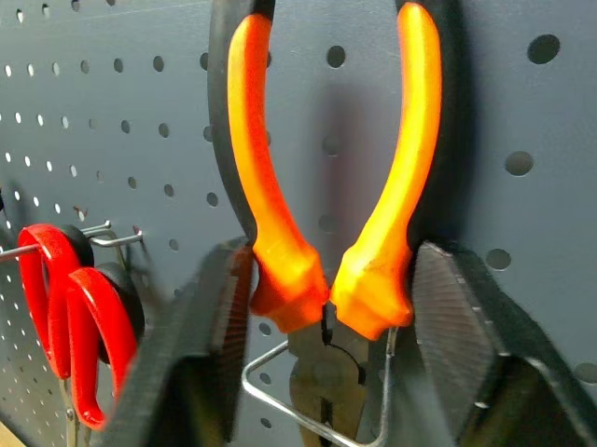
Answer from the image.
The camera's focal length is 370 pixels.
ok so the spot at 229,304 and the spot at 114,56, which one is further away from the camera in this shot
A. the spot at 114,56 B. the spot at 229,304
A. the spot at 114,56
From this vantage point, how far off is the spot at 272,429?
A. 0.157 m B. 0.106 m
A. 0.157 m
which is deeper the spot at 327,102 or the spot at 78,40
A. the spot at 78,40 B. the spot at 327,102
A. the spot at 78,40
